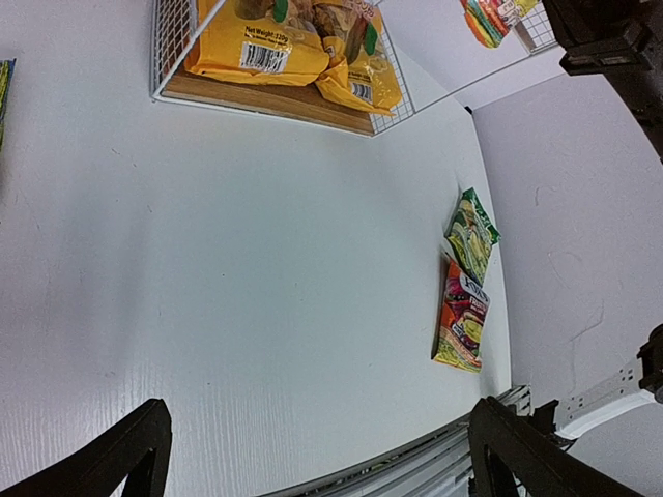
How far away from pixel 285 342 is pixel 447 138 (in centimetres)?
55.9

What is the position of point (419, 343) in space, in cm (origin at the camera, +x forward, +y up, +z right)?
(44.4, -13.4, 13.0)

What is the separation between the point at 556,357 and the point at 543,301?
13.4 centimetres

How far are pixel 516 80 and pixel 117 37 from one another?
88.6 centimetres

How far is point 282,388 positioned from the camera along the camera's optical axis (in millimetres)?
290

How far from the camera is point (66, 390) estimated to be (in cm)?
17.4

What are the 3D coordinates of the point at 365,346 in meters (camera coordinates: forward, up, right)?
(0.373, -0.114, 0.048)

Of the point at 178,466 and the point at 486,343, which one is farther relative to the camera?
the point at 486,343

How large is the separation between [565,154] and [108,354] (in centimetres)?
92.9

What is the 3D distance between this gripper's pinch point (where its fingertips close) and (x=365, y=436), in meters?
0.298

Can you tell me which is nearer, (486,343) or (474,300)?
(474,300)

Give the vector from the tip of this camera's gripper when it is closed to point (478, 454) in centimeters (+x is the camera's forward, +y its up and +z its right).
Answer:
(-0.8, -1.0, 4.7)

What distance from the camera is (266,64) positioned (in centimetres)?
27.2

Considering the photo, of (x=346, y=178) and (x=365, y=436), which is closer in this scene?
(x=365, y=436)

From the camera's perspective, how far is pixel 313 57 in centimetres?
29.6

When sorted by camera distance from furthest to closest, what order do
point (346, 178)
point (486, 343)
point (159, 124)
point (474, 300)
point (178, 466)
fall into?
point (486, 343)
point (474, 300)
point (346, 178)
point (159, 124)
point (178, 466)

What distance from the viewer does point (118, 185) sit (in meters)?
0.231

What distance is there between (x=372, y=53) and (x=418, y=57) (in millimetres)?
408

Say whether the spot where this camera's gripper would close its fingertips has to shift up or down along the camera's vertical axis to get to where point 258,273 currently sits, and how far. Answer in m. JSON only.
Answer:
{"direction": "up", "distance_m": 0.025}

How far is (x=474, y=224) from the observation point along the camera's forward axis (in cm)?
60.8

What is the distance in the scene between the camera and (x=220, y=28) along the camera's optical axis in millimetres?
235

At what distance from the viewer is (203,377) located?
245mm

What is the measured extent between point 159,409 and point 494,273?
2.437 feet

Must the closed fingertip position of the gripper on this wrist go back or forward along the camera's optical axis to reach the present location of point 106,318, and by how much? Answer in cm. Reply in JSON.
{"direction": "forward", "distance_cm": 11.3}

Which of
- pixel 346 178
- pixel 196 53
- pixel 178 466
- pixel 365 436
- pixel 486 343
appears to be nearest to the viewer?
pixel 178 466

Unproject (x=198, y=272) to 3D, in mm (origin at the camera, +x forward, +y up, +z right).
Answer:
(263, -24, -96)

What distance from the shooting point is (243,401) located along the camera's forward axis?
26.2 centimetres
